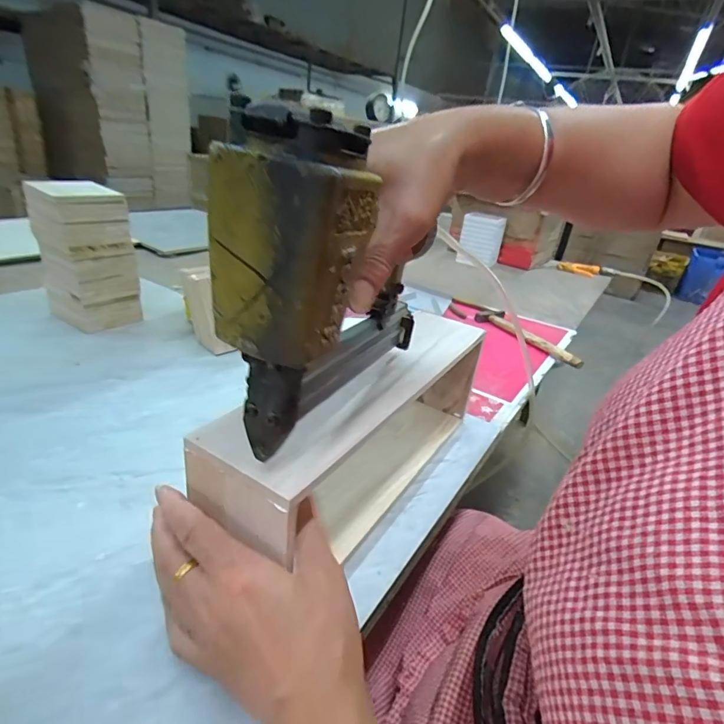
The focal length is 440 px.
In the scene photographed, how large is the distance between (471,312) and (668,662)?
884mm

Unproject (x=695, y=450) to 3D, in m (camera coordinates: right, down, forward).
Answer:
(0.122, 0.032, 0.161)

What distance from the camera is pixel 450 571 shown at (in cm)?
47.3

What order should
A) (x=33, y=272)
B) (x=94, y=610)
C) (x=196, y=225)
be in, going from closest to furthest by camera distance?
(x=94, y=610)
(x=33, y=272)
(x=196, y=225)

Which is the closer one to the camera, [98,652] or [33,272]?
[98,652]

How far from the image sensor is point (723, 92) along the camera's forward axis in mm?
272

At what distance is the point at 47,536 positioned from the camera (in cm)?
34.7

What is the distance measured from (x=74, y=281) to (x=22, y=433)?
260mm

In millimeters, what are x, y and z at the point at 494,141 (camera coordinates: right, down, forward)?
(80, -133, 267)

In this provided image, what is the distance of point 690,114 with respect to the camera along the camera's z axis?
0.970ft

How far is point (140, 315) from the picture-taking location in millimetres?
717

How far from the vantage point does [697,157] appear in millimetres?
292

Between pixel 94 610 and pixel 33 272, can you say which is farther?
pixel 33 272

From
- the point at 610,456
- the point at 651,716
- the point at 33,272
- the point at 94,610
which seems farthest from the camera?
the point at 33,272

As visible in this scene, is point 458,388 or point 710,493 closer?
point 710,493

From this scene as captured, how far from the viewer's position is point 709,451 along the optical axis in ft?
0.513

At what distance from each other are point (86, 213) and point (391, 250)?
543 mm

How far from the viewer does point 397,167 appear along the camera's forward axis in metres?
0.234

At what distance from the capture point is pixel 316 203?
0.537 ft

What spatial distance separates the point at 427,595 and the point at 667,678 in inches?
15.35

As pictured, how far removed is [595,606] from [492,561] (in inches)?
13.69

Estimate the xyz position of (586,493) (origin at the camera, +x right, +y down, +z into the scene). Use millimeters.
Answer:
(95, 56, 187)

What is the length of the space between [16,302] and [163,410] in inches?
16.60
